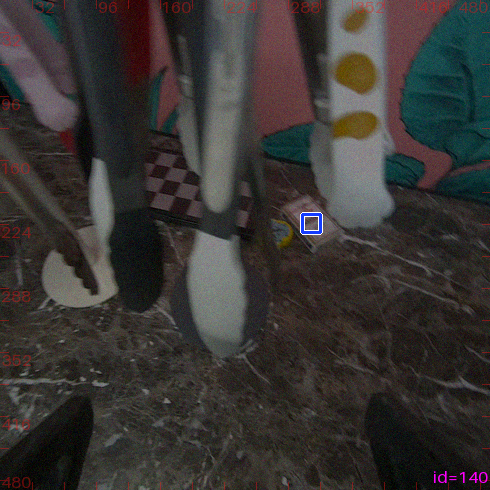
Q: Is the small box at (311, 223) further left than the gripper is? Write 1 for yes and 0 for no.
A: 0
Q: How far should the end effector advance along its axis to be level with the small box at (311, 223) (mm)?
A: 364
